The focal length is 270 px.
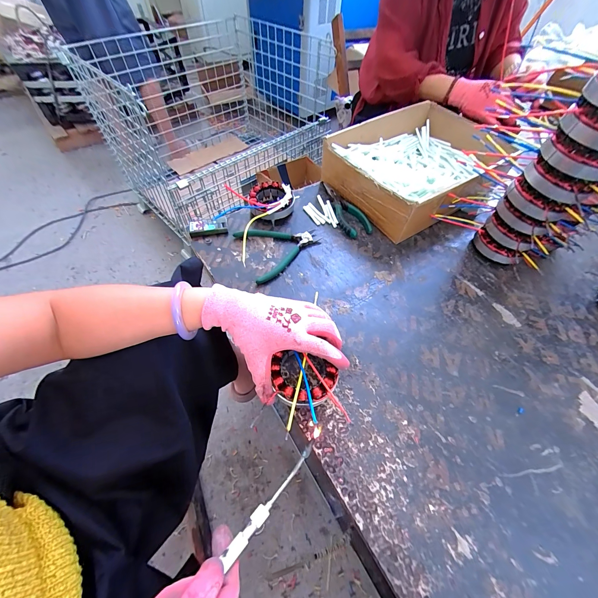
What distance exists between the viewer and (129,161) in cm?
119.5

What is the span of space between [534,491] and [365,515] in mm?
190

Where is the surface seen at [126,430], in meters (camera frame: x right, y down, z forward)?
(-0.215, 0.164, 0.339)

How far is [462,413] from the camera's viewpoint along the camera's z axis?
0.34 meters

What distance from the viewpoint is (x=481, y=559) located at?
10.33 inches

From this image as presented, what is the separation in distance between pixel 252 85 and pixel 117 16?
0.61 meters

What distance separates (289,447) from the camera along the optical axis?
79.9 cm

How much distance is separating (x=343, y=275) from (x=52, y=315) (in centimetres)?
37.8

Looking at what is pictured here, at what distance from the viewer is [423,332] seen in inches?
15.78

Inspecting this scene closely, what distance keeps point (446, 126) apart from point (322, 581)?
3.616ft

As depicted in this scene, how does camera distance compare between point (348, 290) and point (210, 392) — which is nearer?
point (348, 290)

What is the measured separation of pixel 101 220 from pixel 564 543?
179.0 cm

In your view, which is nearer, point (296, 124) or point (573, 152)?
point (573, 152)

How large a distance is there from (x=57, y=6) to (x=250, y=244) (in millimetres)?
1614

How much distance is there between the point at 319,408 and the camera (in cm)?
33.5

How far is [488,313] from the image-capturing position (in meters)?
0.42

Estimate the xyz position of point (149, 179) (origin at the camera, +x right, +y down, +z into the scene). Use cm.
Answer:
(-63.7, -51.1, 116.1)

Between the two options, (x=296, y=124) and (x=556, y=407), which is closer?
(x=556, y=407)

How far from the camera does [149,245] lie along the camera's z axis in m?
1.28

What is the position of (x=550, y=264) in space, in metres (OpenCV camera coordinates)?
(0.452, -0.062, 0.489)

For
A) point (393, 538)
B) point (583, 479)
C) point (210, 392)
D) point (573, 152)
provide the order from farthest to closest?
point (210, 392)
point (573, 152)
point (583, 479)
point (393, 538)

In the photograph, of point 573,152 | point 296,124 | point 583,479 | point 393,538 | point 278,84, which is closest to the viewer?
point 393,538

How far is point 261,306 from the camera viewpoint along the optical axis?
315 mm
